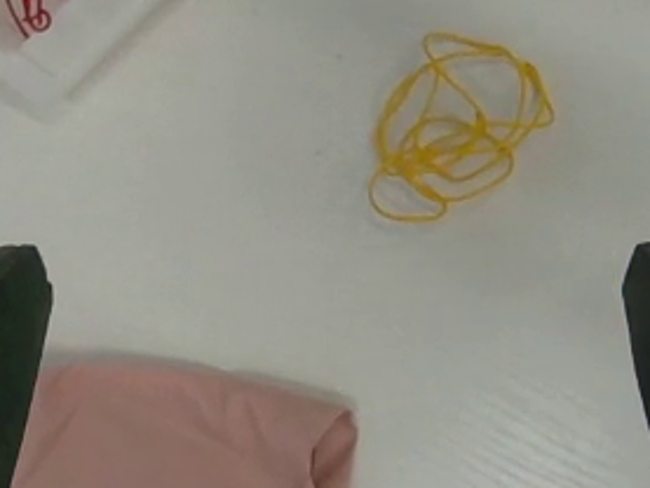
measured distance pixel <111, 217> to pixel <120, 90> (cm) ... 6
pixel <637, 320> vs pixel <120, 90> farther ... pixel <120, 90>
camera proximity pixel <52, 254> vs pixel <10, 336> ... pixel <10, 336>
